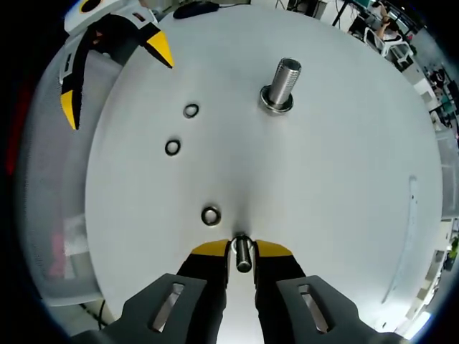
Would you say the flat washer at (211, 215) is wider than 7mm? Answer: yep
Could a parallel gripper set to 30mm close around the tape measure at (223, 172)? Answer: I don't see the tape measure anywhere in the frame.
